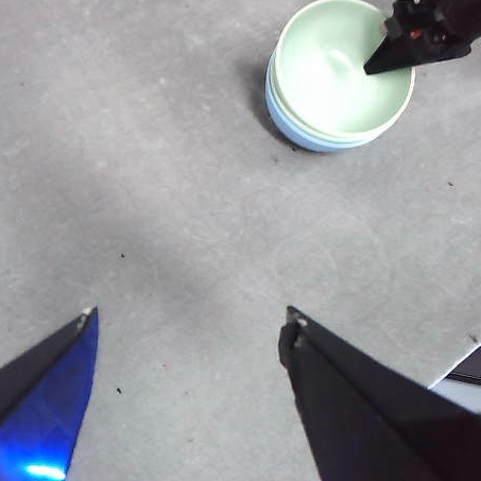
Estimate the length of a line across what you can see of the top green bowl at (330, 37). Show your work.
Real size ≈ 14.1 cm
Edges: (305, 7), (374, 134)
Size in the image = sqrt((374 - 305)^2 + (134 - 7)^2) = 145 px
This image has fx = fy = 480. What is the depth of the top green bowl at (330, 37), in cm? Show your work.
Distance from the camera = focal length * real size / size in the image = 480 * 14.1 / 145 = 46.7 cm
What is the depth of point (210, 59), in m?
0.574
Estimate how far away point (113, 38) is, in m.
0.582
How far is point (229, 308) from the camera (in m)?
0.445
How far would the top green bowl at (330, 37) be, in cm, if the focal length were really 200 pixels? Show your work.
Distance from the camera = focal length * real size / size in the image = 200 * 14.1 / 145 = 19.4 cm
